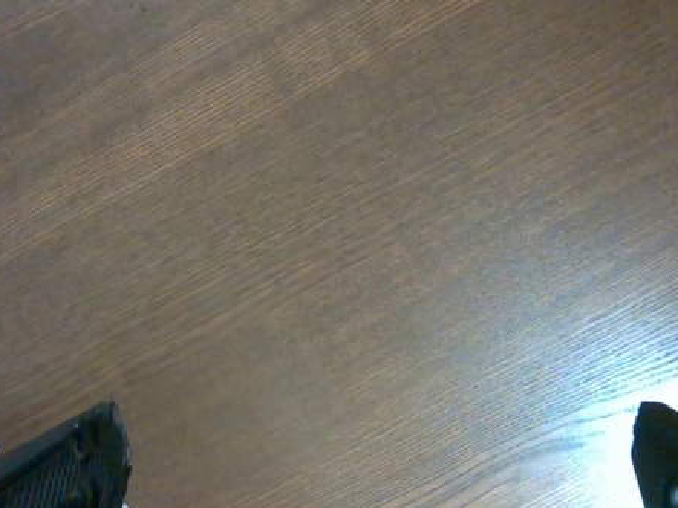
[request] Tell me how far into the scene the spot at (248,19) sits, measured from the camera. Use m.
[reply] Somewhere near 0.298 m.
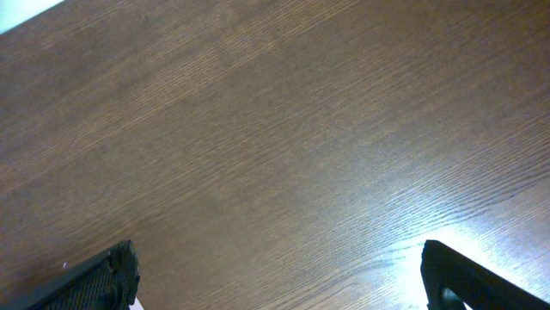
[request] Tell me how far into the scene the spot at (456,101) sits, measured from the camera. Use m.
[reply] Somewhere near 0.306 m.
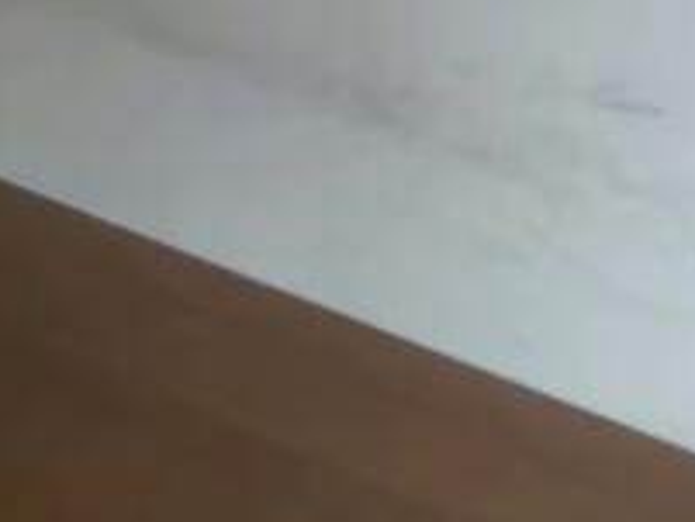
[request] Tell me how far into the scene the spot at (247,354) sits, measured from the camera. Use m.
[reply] Somewhere near 0.594 m.
